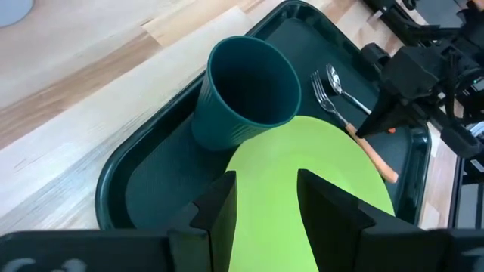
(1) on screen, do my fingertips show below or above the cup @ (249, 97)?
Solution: below
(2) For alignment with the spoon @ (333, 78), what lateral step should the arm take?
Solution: 133 millimeters right
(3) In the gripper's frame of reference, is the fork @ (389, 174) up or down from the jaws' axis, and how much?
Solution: 121 millimeters down
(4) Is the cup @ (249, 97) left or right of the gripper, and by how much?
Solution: 5 millimeters left
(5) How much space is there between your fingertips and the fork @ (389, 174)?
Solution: roughly 333 millimeters
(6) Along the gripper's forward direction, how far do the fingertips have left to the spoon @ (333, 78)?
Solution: roughly 308 millimeters
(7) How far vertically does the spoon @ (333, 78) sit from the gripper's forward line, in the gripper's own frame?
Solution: 12 millimeters up
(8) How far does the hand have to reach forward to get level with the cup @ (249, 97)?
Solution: roughly 164 millimeters
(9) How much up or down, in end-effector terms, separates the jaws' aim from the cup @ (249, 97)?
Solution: 7 millimeters up
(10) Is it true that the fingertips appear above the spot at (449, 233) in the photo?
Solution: yes
